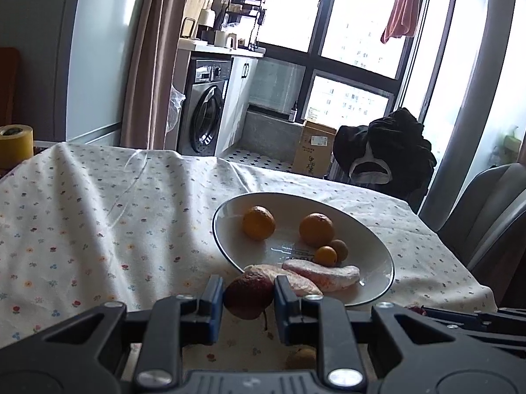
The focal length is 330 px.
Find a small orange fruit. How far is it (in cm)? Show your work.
Location: (257, 222)
Opposite edges: (246, 211), (270, 235)
Size in the image = √((270 - 246)² + (235 - 211)²) = 34 px
Real size ≈ 3.9 cm
Depth = focal length × real size / size in the image = 330 × 3.9 / 34 = 37.9 cm
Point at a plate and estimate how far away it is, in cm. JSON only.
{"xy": [369, 254], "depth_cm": 37.5}
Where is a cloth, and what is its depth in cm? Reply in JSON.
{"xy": [84, 226], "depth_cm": 32.6}
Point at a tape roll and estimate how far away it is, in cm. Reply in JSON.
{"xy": [9, 141], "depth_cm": 39.9}
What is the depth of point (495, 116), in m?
1.077
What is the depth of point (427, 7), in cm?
200.7
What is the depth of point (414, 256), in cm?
44.2
